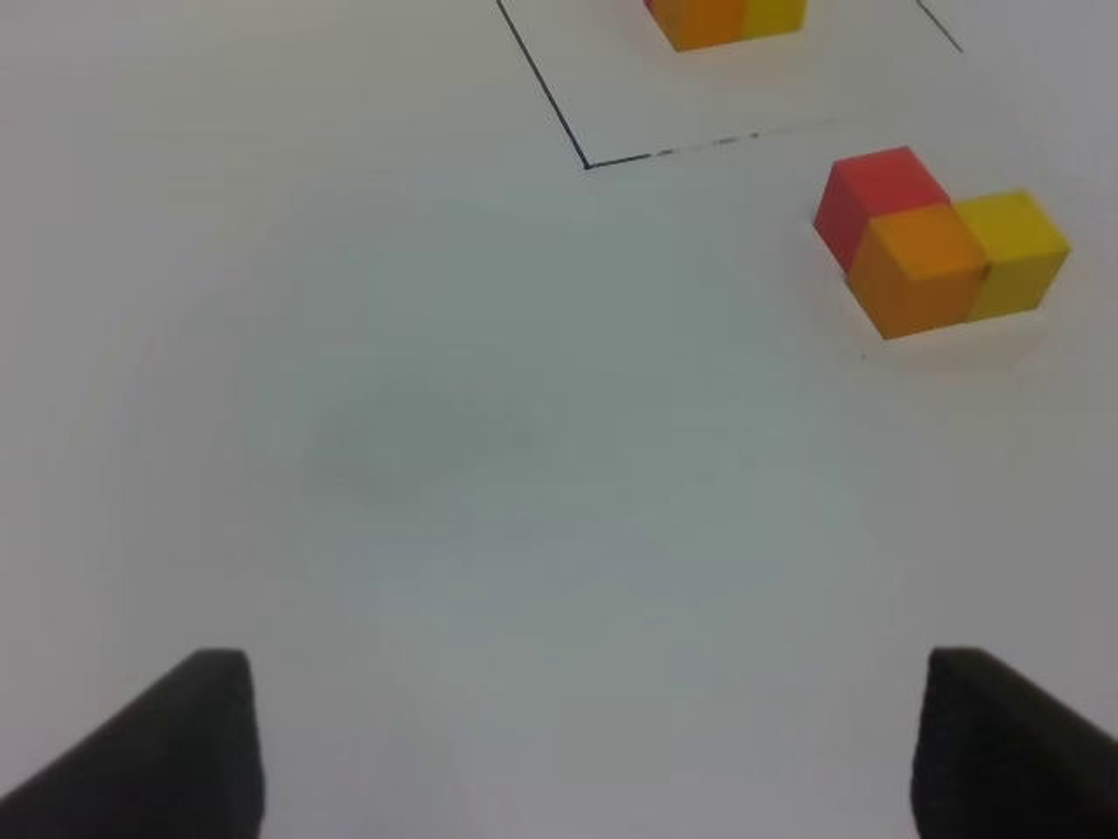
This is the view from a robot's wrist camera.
Q: How much distance separates the camera from the cube located at (x=921, y=266)?
A: Measured from the camera, the cube located at (x=921, y=266) is 0.446 m away.
Q: How much distance separates the camera from the red block located at (x=876, y=184)?
A: Measured from the camera, the red block located at (x=876, y=184) is 0.479 m away.
Q: How much distance separates the camera from the yellow block located at (x=1022, y=243)?
A: Measured from the camera, the yellow block located at (x=1022, y=243) is 0.452 m away.
Q: How wide do my fingers need to spread to hold the cube located at (x=921, y=266)?
A: The physical width of the cube located at (x=921, y=266) comes out to 0.059 m.
Q: Based on this photo, what's the distance between the red block located at (x=876, y=184) and the cube located at (x=921, y=266)?
A: The straight-line distance between the red block located at (x=876, y=184) and the cube located at (x=921, y=266) is 0.055 m.
